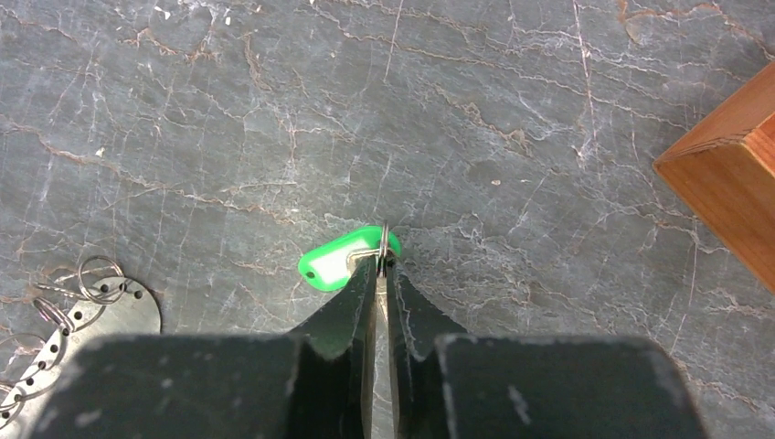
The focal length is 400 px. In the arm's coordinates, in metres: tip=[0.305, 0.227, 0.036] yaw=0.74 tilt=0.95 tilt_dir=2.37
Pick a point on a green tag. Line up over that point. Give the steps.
Green tag: at (323, 270)
Going straight down, the gripper lands at: (386, 262)
Error right in the image ≈ -0.026 m
Error up in the image ≈ -0.003 m
Image right, in the arm's axes = (cos(yaw), sin(yaw)) = (cos(0.74), sin(0.74)) = (0.738, 0.674)
Image up, in the arm's axes = (-sin(yaw), cos(yaw)) = (-0.674, 0.738)
Move = error right × image right + error up × image up = -0.026 × (0.738, 0.674) + (-0.003) × (-0.674, 0.738) = (-0.017, -0.020) m
Goal = tip + move = (0.305, 0.227) + (-0.017, -0.020) = (0.288, 0.207) m
Length of the move = √((-0.017)² + (-0.020)²) = 0.026 m
Lined up already (within 0.02 m)? 0.026 ≥ 0.02, so no
